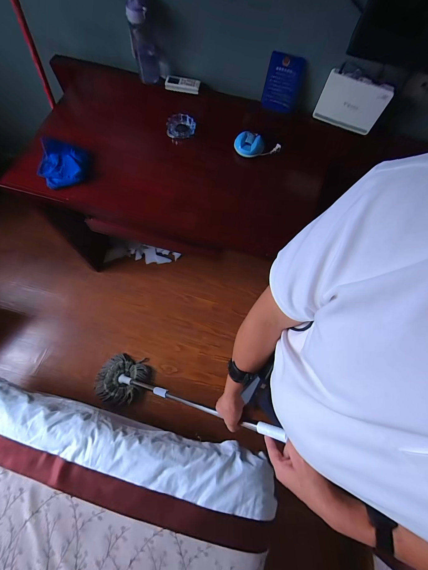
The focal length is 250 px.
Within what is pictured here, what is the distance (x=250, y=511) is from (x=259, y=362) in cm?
61.2

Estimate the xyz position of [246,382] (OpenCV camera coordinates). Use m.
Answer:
(0.070, 0.212, 0.532)

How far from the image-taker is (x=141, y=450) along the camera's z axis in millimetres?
813

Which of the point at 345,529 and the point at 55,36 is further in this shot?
the point at 55,36

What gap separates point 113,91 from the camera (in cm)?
105.1

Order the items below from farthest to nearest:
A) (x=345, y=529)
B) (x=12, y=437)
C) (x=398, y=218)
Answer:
(x=12, y=437) → (x=345, y=529) → (x=398, y=218)

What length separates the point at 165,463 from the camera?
80.5cm

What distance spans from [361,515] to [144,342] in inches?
50.88

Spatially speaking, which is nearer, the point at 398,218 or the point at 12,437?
the point at 398,218

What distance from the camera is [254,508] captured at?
0.783 metres

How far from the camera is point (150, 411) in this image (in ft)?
4.385

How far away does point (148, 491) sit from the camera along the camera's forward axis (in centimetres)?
77.7

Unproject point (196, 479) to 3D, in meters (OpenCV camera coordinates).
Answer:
(-0.056, 0.629, 0.795)

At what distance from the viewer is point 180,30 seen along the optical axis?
30.48 inches

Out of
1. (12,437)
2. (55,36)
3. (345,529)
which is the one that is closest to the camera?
(345,529)

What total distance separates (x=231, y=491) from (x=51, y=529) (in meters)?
0.550

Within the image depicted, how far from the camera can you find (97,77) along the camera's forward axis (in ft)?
3.351

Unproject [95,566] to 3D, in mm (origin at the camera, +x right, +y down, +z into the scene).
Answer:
(-347, 823, 719)

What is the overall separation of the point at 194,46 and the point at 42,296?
1558 mm

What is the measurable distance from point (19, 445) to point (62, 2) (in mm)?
1540

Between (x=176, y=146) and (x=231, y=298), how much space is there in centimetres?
96.7

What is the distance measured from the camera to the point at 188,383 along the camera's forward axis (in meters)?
1.410

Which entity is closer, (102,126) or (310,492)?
(310,492)
